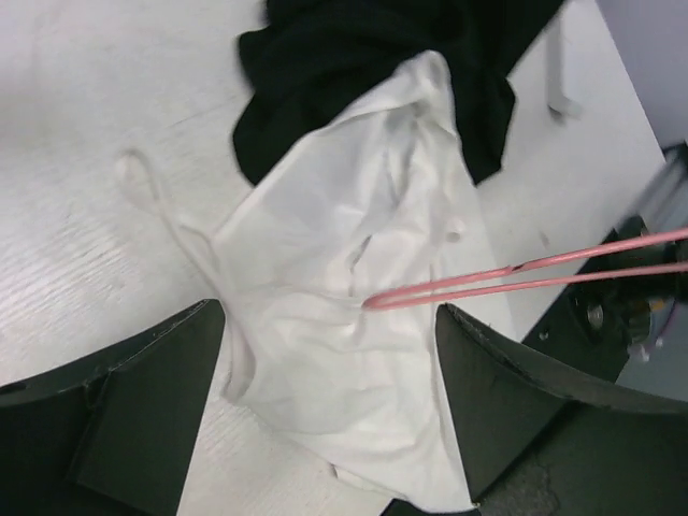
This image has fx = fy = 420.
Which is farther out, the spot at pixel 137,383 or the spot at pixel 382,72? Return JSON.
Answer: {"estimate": "spot at pixel 382,72"}
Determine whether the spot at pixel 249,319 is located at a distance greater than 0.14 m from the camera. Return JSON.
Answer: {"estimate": true}
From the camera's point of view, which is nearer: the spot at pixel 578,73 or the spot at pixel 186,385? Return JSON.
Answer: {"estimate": "spot at pixel 186,385"}
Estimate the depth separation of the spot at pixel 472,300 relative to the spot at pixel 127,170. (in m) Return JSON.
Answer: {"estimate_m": 0.102}
